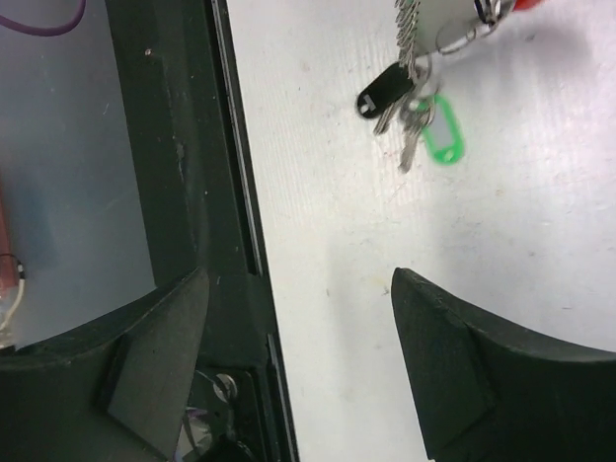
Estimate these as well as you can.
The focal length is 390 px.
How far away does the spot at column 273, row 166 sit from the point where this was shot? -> about 13.1 in
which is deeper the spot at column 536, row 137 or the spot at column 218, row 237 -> the spot at column 218, row 237
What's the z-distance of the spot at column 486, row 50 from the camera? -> about 9.6 in
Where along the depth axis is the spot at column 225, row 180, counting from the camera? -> about 14.2 in
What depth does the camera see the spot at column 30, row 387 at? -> about 2.1 in
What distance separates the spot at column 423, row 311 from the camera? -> about 4.4 in
